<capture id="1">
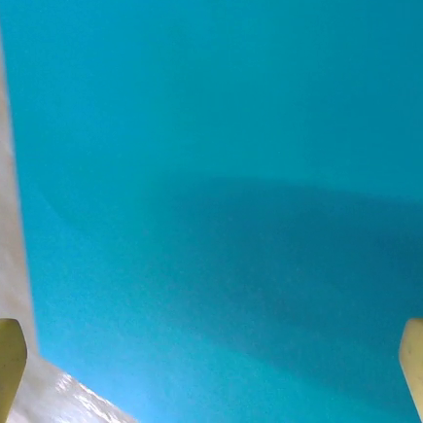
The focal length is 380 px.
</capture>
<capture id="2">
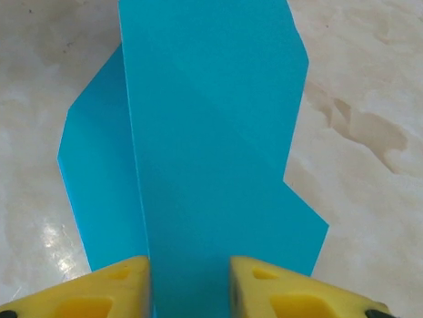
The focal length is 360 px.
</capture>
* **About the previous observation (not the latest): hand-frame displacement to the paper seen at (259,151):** right 1.4 cm, up 3.5 cm, forward 3.6 cm
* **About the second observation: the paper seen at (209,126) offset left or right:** right 0.5 cm
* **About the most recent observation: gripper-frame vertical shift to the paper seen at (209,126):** up 3.0 cm
